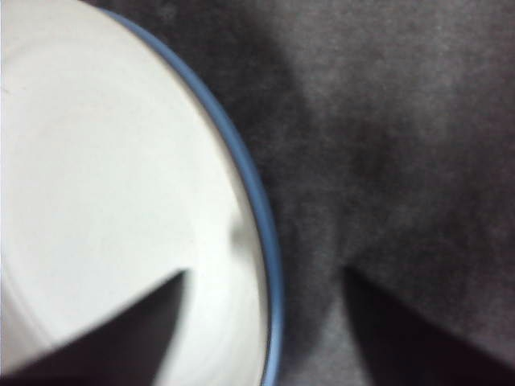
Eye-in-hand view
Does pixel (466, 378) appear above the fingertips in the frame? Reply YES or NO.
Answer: NO
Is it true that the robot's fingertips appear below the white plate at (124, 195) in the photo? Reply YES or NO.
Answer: YES
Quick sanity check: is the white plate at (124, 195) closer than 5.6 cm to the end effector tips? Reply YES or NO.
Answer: NO
